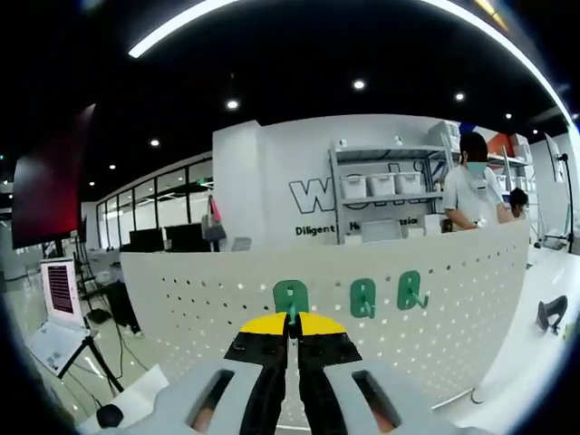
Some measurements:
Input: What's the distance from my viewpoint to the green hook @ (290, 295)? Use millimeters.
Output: 130 millimeters
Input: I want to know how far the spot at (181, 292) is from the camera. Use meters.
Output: 0.213 meters
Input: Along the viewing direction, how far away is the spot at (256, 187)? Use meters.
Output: 2.430 meters
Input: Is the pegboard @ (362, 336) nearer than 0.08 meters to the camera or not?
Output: no
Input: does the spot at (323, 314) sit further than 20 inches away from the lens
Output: no
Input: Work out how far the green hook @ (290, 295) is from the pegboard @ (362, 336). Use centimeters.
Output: 11.8 centimeters
